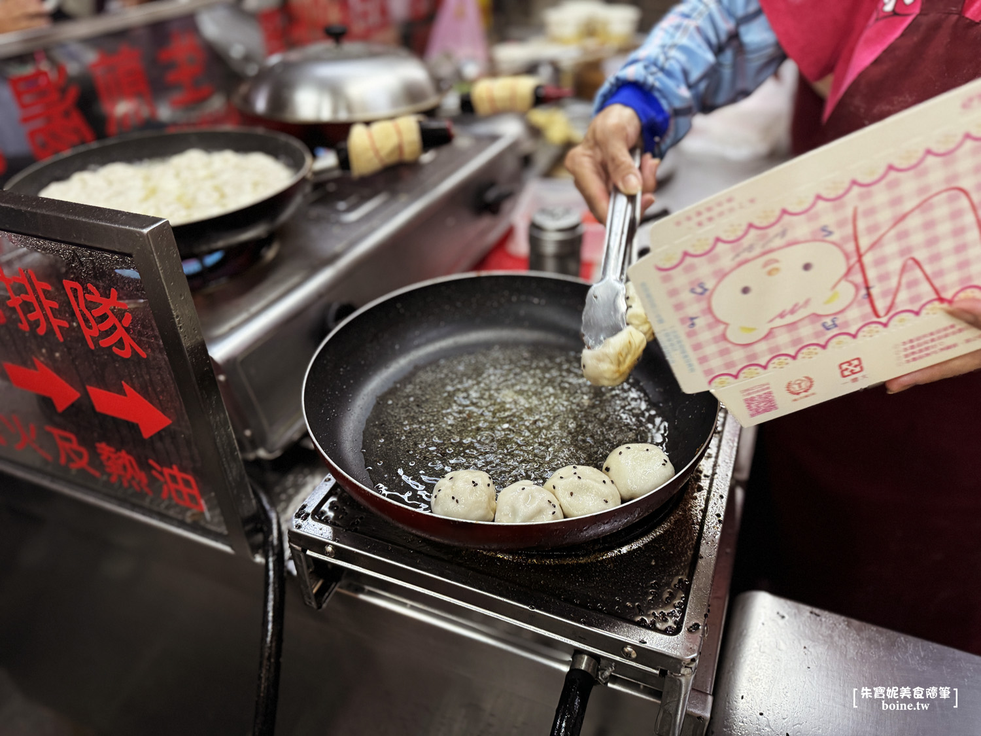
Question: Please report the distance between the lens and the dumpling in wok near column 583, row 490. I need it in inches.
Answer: About 25.0 in.

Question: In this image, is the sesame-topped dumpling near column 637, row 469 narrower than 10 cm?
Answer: Yes.

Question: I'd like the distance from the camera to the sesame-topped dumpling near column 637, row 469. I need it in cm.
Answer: Approximately 64.3 cm.

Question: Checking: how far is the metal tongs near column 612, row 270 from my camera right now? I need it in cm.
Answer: I'd estimate 70.0 cm.

